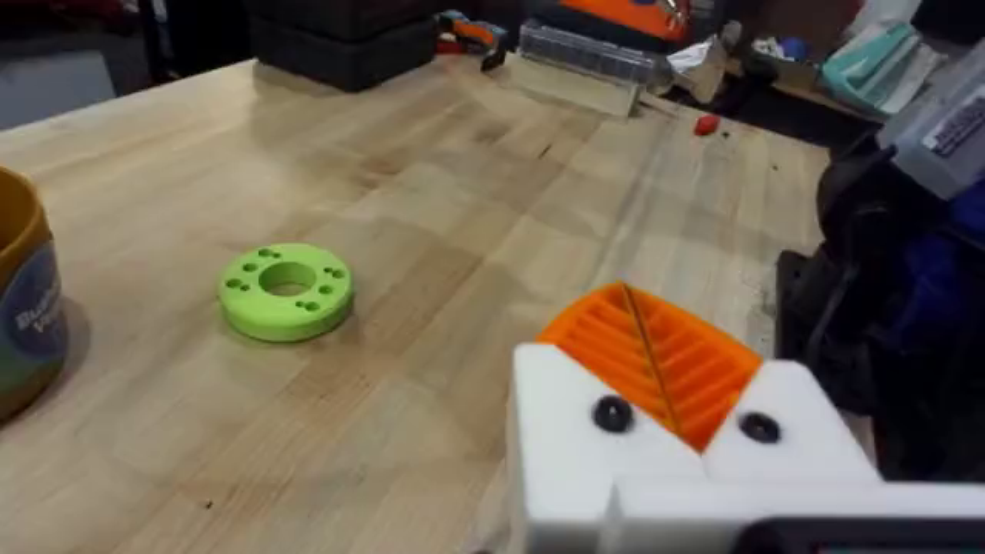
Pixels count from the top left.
- the bucket depth value: 0.281 m
- grip width for the lime green disc: 0.086 m
- sensor-to-lime green disc distance: 0.410 m
